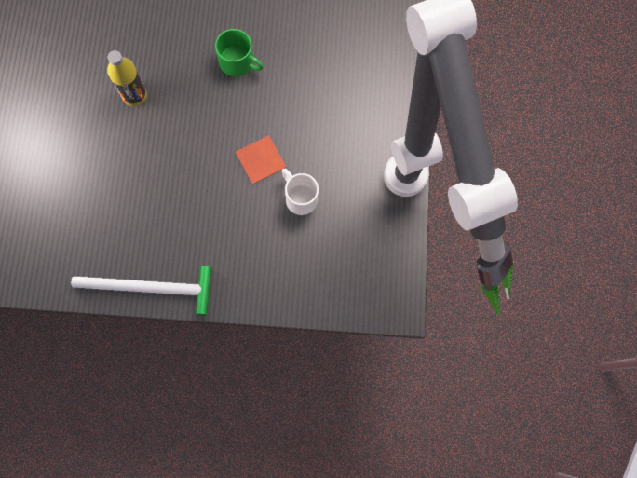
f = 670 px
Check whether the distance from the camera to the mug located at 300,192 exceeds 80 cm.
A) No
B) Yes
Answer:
B)
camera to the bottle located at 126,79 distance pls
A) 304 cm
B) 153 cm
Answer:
B)
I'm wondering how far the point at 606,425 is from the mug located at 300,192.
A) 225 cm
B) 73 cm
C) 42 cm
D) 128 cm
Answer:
D)
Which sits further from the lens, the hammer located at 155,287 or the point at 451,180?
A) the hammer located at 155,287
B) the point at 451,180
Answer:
B)
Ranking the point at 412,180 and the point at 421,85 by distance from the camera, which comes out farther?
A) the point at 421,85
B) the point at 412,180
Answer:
B)
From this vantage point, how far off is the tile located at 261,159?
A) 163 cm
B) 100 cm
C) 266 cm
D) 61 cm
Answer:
A)
